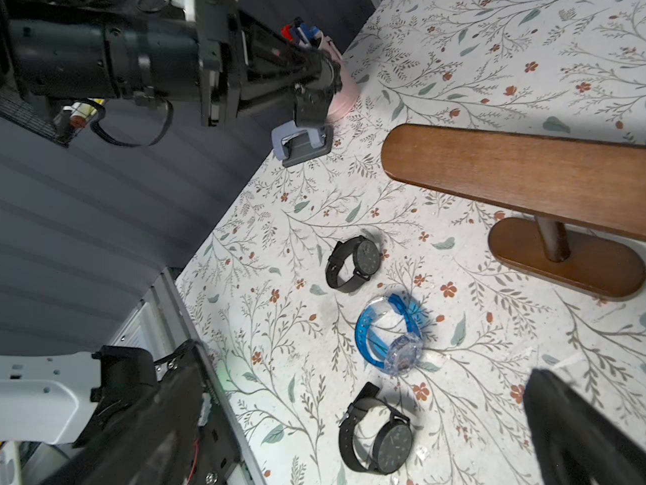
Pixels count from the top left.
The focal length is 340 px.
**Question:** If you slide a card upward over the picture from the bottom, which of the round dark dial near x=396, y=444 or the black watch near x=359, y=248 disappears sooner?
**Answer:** the round dark dial

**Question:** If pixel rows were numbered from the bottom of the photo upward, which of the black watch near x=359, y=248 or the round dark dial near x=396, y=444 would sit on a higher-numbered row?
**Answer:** the black watch

